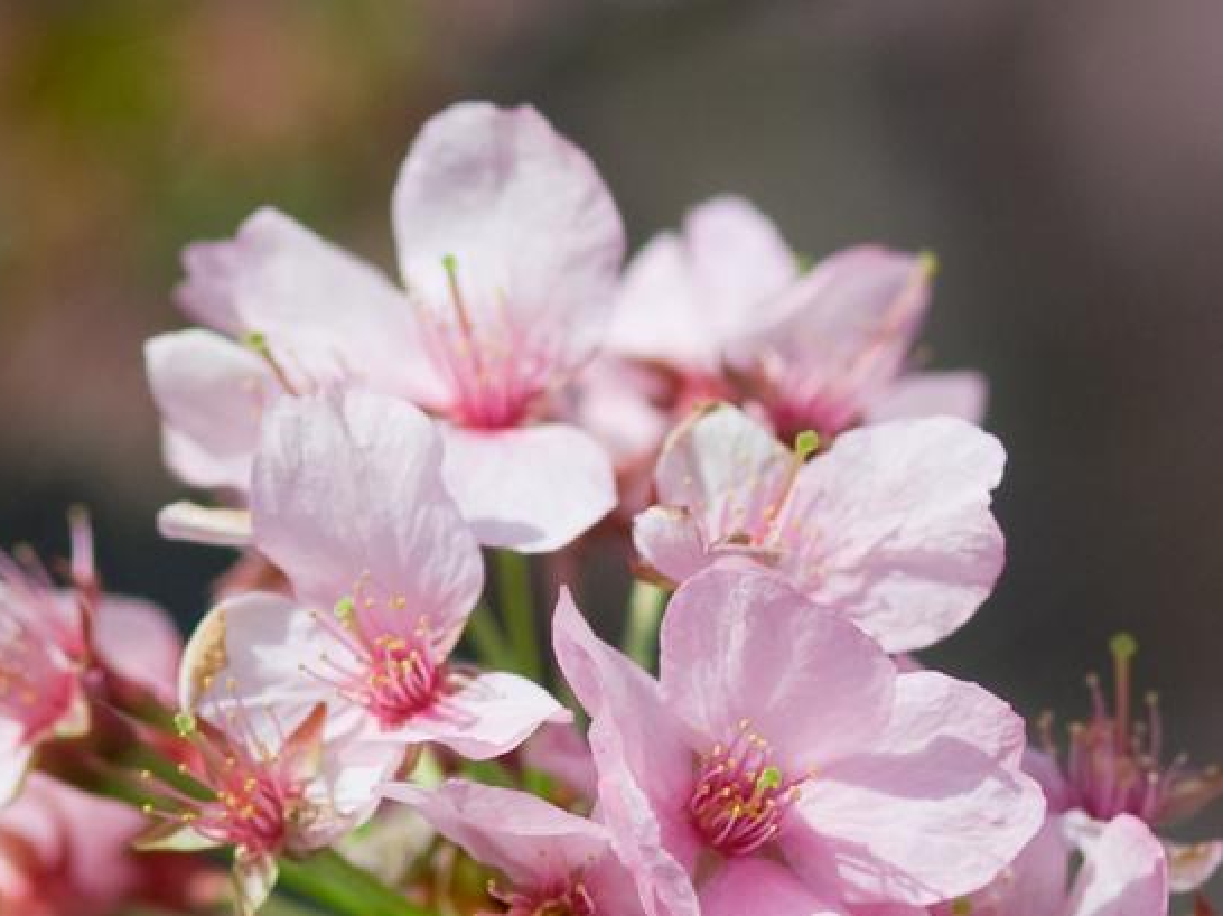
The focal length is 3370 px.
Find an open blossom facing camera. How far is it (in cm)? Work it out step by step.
Pixel: (422, 337)
Edge pixels: (153, 377), (614, 287)
Apparent span = sqrt((614 - 153)^2 + (377 - 287)^2) = 470 px
Actual span ≈ 3.4 cm
Depth = focal length * actual span / apparent span = 3370 * 3.4 / 470 = 24.4 cm
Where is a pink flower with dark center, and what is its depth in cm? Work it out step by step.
Pixel: (791, 791)
Edge pixels: (558, 612), (953, 894)
Apparent span = sqrt((953 - 558)^2 + (894 - 612)^2) = 485 px
Actual span ≈ 3.0 cm
Depth = focal length * actual span / apparent span = 3370 * 3.0 / 485 = 20.8 cm
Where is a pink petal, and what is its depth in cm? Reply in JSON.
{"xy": [635, 769], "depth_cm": 20.7}
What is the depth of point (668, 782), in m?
0.210
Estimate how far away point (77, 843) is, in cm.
26.2
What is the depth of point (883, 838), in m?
0.209
